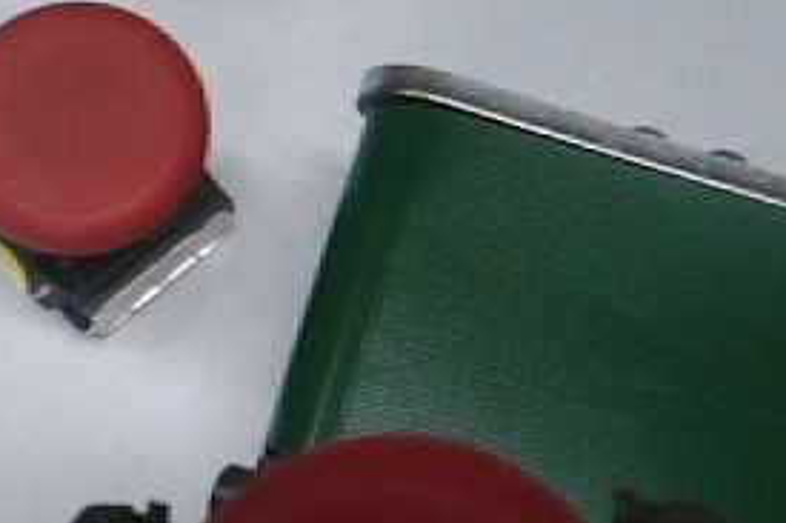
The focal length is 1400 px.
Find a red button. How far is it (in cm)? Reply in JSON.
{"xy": [75, 118], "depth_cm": 20.6}
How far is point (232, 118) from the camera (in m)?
0.285
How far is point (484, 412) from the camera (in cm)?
20.7
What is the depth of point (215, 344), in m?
0.276
